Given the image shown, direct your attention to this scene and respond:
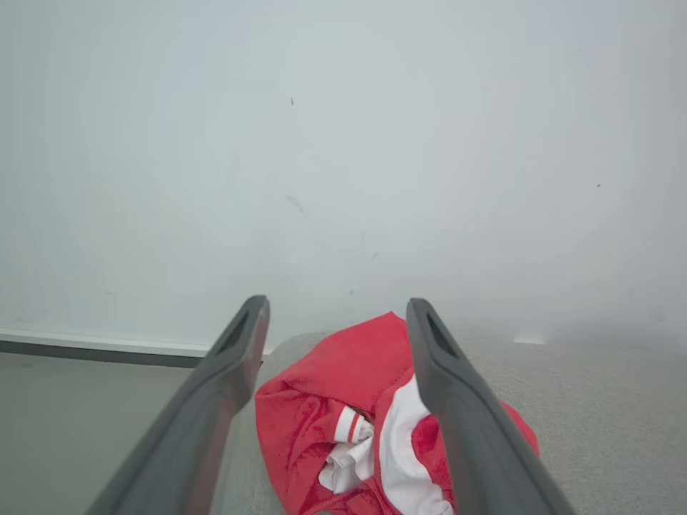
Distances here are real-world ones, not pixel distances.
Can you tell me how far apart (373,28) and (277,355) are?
46.3 centimetres

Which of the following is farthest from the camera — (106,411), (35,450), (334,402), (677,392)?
(106,411)

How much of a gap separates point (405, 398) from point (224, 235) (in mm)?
494

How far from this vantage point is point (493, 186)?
60.3 centimetres

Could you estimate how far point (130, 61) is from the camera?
50.4 centimetres

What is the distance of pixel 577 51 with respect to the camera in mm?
503

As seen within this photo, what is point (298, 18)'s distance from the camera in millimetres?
486

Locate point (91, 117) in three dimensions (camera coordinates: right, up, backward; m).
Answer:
(-0.385, 0.214, -0.537)

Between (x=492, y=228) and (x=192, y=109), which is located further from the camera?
(x=492, y=228)

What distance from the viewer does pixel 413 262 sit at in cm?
67.7

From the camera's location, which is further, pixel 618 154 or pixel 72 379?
pixel 72 379

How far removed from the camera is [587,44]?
499 mm

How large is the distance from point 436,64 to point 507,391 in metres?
0.452

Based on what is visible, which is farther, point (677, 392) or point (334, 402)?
point (677, 392)

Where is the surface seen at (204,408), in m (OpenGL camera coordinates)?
(-0.029, -0.031, -0.068)

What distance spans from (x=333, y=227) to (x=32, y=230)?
1.801 ft

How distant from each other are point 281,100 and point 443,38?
242mm

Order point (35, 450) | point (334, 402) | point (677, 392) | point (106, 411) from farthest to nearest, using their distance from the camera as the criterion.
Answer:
point (106, 411), point (35, 450), point (677, 392), point (334, 402)

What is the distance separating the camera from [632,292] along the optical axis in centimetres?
71.5

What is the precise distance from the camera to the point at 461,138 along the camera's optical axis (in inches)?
22.22

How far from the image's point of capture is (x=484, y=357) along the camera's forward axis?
463 millimetres

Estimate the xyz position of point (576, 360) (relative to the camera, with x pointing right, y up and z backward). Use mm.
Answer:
(333, -148, -486)

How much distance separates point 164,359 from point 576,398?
0.787 meters
